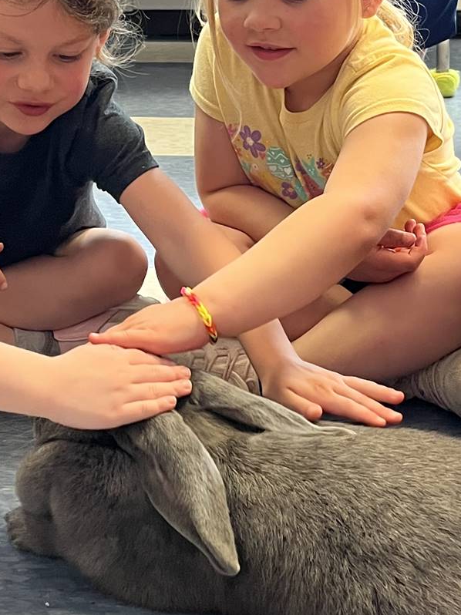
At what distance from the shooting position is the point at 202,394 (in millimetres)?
1133

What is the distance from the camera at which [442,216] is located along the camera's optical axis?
1592 mm

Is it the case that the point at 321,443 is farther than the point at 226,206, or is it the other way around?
the point at 226,206

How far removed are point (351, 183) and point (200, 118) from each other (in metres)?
0.33

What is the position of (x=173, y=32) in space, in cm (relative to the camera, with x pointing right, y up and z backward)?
(-18, 86, -422)

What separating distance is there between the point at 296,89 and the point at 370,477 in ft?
2.09

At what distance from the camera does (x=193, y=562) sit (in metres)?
1.08

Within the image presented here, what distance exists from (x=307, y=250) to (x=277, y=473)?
0.34 m

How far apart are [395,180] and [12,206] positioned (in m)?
0.47

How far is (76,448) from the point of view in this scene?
113 cm

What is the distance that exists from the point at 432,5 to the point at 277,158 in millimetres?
657

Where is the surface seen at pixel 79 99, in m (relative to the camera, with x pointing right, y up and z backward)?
(-0.17, 0.23, -1.51)

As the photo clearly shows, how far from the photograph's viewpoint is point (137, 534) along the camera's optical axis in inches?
42.8

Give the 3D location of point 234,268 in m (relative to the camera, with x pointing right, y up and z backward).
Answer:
(0.00, 0.04, -1.30)

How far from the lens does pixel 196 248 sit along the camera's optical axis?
1.50 m

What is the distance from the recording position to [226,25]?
1.45 m

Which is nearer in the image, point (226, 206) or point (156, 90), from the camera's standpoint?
point (226, 206)

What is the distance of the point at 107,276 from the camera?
63.8 inches

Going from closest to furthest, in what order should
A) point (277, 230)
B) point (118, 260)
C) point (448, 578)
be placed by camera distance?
1. point (448, 578)
2. point (277, 230)
3. point (118, 260)

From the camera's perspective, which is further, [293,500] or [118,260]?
[118,260]

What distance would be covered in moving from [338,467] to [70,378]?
23 centimetres

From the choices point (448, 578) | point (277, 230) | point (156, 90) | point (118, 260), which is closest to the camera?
point (448, 578)

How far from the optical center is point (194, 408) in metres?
1.12
